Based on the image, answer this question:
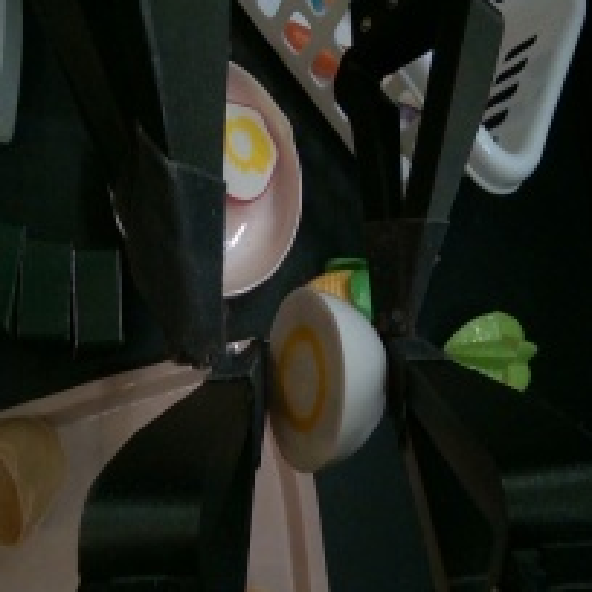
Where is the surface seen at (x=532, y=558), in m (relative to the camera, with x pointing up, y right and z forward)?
(-0.031, 0.037, 0.070)

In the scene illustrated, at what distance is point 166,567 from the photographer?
2.80 inches

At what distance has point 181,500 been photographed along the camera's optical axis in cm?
7.2

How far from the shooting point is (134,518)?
2.81 inches

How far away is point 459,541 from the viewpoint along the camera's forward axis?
0.105 metres

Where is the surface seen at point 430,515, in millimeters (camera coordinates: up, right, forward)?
(-40, 33, 109)

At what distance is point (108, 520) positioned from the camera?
0.234 ft

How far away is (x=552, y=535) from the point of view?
0.231 feet

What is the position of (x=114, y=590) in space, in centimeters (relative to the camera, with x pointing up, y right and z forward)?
(-3.4, -2.8, 7.1)

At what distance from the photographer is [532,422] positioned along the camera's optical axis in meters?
0.083

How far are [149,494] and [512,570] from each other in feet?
0.191

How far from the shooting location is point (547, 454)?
75mm

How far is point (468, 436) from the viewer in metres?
0.083
